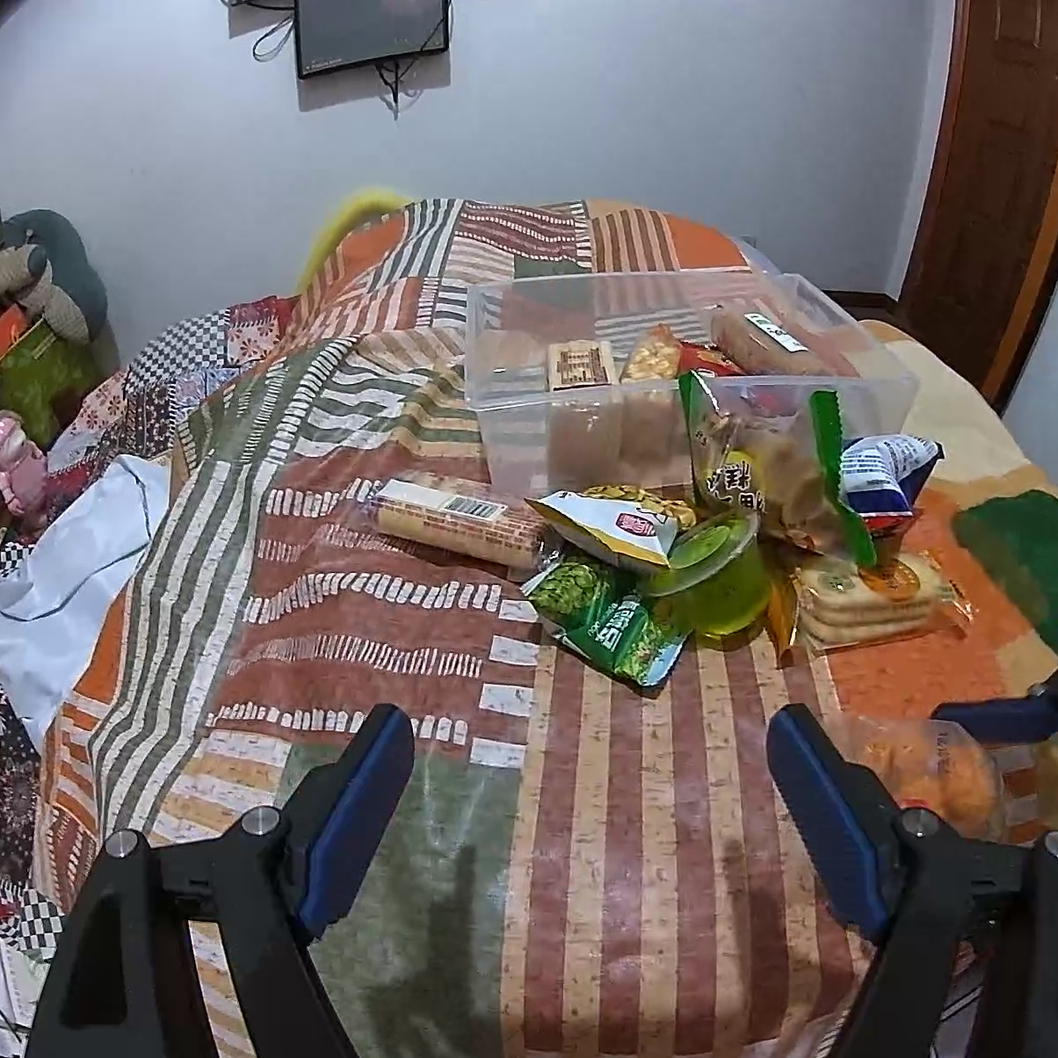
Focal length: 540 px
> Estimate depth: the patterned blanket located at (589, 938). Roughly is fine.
14 centimetres
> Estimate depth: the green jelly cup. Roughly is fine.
22 centimetres
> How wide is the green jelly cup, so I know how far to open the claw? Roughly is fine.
5 centimetres
